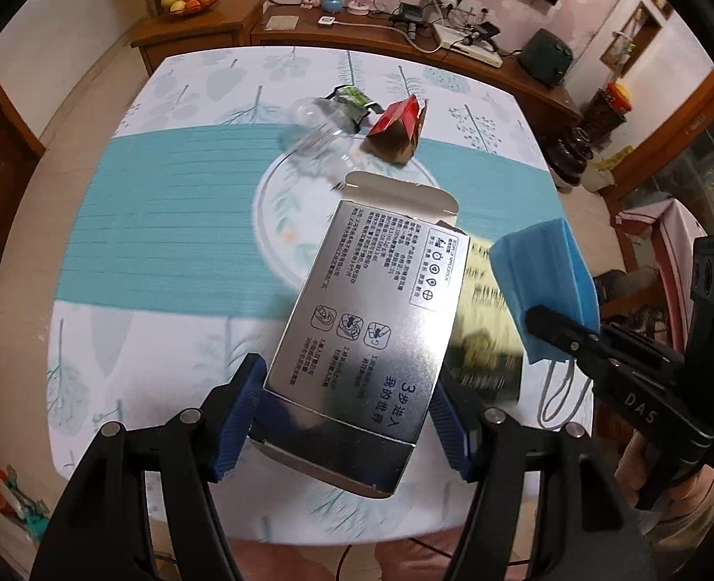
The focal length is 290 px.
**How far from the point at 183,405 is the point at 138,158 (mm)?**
About 286 mm, straight-line.

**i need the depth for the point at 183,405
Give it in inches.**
The depth is 8.2 in.

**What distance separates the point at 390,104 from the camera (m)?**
0.308 m, roughly.

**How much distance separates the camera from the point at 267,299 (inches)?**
Around 9.7 in.

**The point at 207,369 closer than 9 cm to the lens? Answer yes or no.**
no

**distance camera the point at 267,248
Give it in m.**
0.257 m, roughly.

